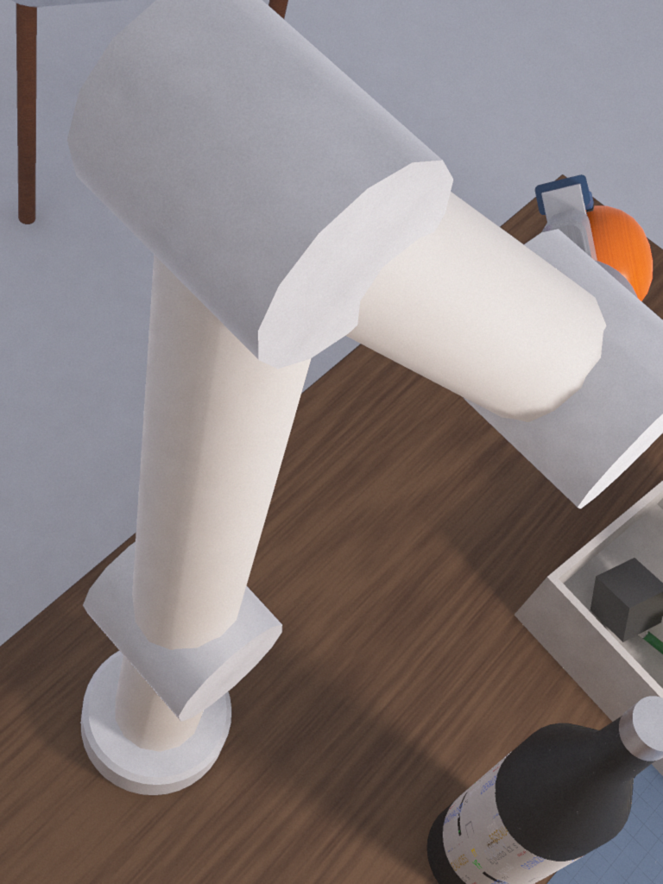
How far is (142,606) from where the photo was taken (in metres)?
0.623

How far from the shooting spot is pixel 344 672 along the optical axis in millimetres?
906

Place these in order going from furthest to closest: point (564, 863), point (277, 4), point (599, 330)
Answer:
point (277, 4), point (564, 863), point (599, 330)

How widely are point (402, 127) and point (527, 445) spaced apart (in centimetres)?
17.8

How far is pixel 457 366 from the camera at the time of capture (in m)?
0.416

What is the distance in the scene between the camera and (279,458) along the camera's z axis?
0.483 m

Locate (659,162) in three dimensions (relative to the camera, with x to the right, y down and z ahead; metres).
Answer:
(0.670, -0.571, 2.344)

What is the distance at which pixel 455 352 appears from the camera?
0.406 metres

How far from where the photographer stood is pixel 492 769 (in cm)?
75.6

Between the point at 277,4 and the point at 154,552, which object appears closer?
the point at 154,552

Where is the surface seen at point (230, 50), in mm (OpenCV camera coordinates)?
(-29, -112, 327)

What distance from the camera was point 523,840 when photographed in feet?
2.304

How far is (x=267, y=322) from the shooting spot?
1.074ft

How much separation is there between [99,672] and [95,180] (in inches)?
21.37

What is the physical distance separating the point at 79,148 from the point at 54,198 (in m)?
1.676

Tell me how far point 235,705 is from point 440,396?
36.1 cm

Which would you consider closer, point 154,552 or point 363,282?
point 363,282
